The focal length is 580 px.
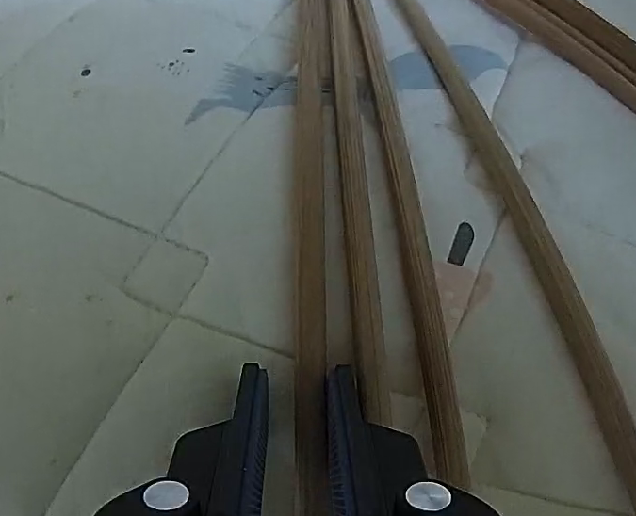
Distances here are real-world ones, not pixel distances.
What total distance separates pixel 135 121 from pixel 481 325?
0.108 meters

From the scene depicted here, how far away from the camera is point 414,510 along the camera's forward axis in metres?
0.074

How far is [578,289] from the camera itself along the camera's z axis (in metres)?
0.149

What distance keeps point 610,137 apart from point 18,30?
7.99 inches

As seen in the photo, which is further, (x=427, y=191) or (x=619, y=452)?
(x=427, y=191)

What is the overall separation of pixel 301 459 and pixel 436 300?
50 millimetres

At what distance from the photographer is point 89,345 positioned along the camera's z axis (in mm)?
127

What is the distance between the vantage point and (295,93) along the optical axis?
0.544 ft

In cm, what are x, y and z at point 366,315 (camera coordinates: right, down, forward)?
(1.2, 1.4, 13.8)

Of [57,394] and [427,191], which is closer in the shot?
[57,394]

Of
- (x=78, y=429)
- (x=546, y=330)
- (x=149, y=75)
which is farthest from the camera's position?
(x=149, y=75)

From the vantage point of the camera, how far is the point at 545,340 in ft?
0.464

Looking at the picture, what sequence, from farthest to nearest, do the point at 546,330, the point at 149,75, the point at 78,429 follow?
the point at 149,75 → the point at 546,330 → the point at 78,429

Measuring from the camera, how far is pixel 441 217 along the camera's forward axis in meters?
0.153

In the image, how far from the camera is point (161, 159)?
151 millimetres

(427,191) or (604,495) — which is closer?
(604,495)

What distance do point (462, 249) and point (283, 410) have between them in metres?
0.062

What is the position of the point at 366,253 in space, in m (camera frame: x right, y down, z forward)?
(0.012, -0.001, 0.145)

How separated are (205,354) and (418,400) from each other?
0.165ft

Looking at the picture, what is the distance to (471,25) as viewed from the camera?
0.190 metres

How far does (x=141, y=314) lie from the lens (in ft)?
0.434

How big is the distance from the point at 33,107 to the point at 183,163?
0.052 meters

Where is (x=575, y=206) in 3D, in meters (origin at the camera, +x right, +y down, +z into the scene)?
(0.077, -0.015, 0.161)
